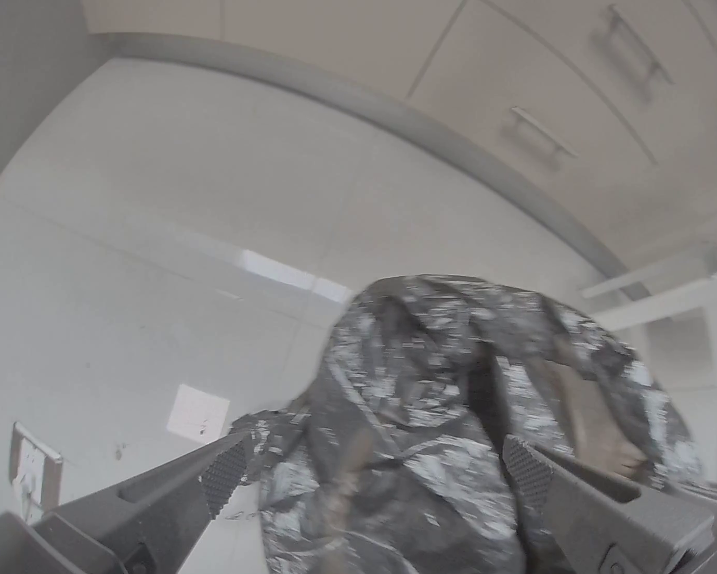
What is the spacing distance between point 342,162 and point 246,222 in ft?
0.698

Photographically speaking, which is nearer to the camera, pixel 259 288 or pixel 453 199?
pixel 259 288

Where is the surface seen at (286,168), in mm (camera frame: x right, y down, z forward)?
(-128, -208, 451)

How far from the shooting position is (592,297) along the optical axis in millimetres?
633

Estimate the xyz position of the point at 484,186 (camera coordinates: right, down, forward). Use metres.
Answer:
(0.304, -0.249, 0.600)

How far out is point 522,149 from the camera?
17.10 inches

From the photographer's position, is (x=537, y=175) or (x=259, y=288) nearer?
(x=259, y=288)

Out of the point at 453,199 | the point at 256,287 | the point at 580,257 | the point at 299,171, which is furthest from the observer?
the point at 580,257

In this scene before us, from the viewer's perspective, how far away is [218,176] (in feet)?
1.353

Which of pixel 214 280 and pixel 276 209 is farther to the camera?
pixel 276 209

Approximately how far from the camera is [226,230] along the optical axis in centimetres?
39.2

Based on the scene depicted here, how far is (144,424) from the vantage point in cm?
28.2

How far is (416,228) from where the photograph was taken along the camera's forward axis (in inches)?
19.38

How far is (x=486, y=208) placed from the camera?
1.883ft

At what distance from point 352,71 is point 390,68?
0.224 ft

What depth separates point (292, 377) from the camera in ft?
1.175

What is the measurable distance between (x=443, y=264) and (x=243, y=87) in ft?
1.837

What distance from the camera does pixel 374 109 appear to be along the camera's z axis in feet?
1.709

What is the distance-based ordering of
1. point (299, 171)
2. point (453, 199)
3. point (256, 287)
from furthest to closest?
1. point (453, 199)
2. point (299, 171)
3. point (256, 287)

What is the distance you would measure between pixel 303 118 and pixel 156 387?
53.5cm

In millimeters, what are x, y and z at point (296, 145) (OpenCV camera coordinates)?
(-118, -265, 471)

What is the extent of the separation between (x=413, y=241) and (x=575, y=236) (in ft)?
1.632

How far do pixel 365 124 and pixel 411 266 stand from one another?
336mm
